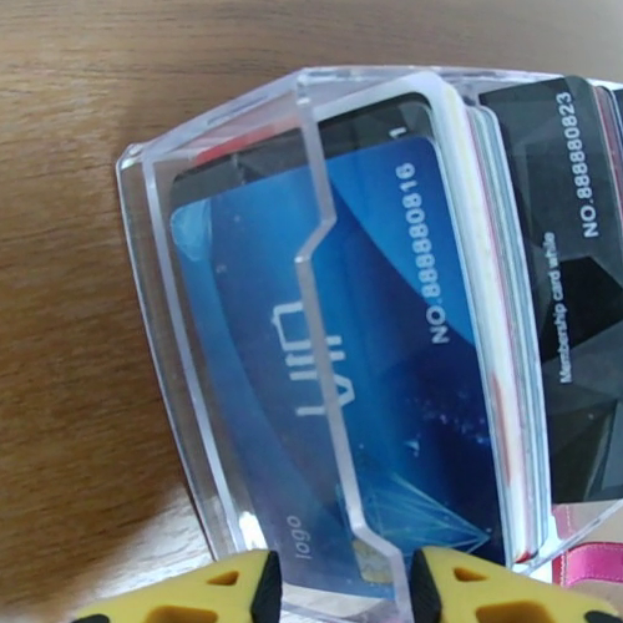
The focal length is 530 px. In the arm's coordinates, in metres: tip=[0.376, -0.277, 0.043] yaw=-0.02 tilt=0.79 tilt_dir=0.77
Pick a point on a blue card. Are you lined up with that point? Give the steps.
Blue card: pixel (376, 345)
Spot straight below the gripper: (366, 561)
Gap right in the image ≈ -0.007 m
Gap up in the image ≈ 0.042 m
Image right, in the arm's axes = (cos(yaw), sin(yaw)) = (cos(-0.02), sin(-0.02)) = (1.000, -0.020)
Image up, in the arm's axes = (-sin(yaw), cos(yaw)) = (0.020, 1.000)
Move = gap right * image right + gap up * image up = -0.007 * (1.000, -0.020) + 0.042 * (0.020, 1.000) = (-0.006, 0.042) m
Goal = tip + move = (0.376, -0.277) + (-0.006, 0.042) = (0.370, -0.235) m
Length of the move = sqrt((-0.006)^2 + 0.042^2) = 0.042 m
Lined up (within 0.02 m)? 0.042 >= 0.02, so no
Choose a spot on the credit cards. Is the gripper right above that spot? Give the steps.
Credit cards: pixel (576, 284)
Spot straight below the gripper: (366, 561)
Gap right in the image ≈ 0.023 m
Gap up in the image ≈ 0.051 m
Image right, in the arm's axes = (cos(yaw), sin(yaw)) = (cos(-0.02), sin(-0.02)) = (1.000, -0.020)
Image up, in the arm's axes = (-sin(yaw), cos(yaw)) = (0.020, 1.000)
Move = gap right * image right + gap up * image up = 0.023 * (1.000, -0.020) + 0.051 * (0.020, 1.000) = (0.024, 0.051) m
Goal = tip + move = (0.376, -0.277) + (0.024, 0.051) = (0.400, -0.226) m
Length of the move = sqrt(0.024^2 + 0.051^2) = 0.056 m
Lined up (within 0.02 m)? 0.056 >= 0.02, so no
